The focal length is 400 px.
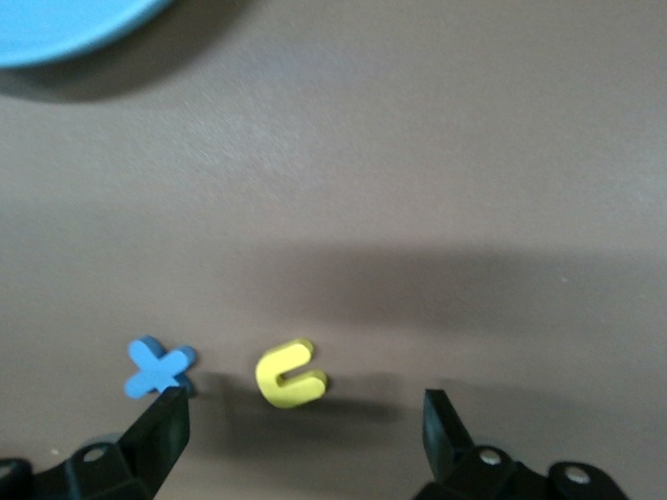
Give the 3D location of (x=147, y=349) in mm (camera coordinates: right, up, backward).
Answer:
(-74, -38, -157)

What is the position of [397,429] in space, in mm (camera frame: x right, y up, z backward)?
(25, -73, -164)

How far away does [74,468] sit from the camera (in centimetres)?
10.1

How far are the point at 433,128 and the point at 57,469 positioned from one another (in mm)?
158

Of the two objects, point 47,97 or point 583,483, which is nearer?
point 583,483

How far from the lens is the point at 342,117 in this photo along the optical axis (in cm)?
15.3

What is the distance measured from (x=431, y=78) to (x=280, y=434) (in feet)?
0.504

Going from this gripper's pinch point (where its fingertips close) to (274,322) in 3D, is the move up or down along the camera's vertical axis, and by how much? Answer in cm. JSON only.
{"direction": "up", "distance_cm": 3.1}

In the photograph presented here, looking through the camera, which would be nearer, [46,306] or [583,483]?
[583,483]

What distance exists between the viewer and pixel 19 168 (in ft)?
0.526

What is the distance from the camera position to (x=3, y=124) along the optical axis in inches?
6.26

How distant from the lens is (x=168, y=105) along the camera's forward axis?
15.6cm

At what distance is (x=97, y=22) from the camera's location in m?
0.147

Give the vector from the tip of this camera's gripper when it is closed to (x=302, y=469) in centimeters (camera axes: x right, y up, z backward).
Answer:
(-0.3, -3.1, -0.4)

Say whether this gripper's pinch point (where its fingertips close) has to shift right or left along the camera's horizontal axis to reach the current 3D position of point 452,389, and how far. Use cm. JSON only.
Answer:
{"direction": "right", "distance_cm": 5.8}

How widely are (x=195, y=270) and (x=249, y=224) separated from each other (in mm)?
29

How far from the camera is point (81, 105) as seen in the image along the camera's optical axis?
157mm

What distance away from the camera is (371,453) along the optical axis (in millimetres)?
165

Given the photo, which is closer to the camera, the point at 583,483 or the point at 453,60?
the point at 583,483

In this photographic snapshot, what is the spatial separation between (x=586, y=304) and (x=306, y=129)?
0.128 metres

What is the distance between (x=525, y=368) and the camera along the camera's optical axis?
15.9 centimetres

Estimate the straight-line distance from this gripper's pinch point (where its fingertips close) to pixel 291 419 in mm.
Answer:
12

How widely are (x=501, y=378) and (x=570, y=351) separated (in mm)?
29

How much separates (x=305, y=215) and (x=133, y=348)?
0.085 meters

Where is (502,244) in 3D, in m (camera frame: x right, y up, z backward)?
(0.064, 0.003, -0.155)
